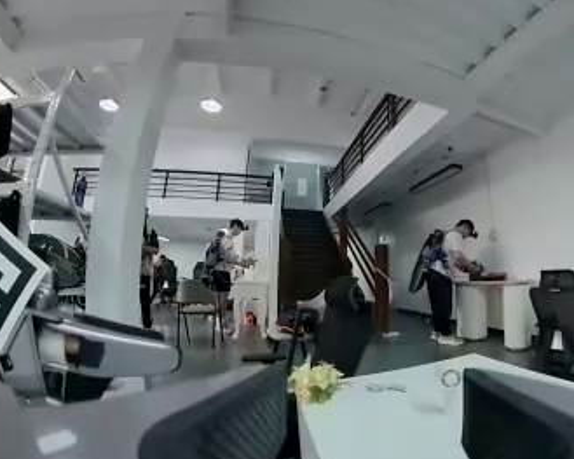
Prompt: Which is nearer in depth, pixel <389, 98> or pixel <262, 58>?
Response: pixel <262, 58>

Prompt: Camera-wise, pixel <461, 18> or pixel <396, 130>, which is closer?
Response: pixel <461, 18>

Prompt: which one is more distant pixel <553, 142> or pixel <262, 294>
Response: pixel <262, 294>

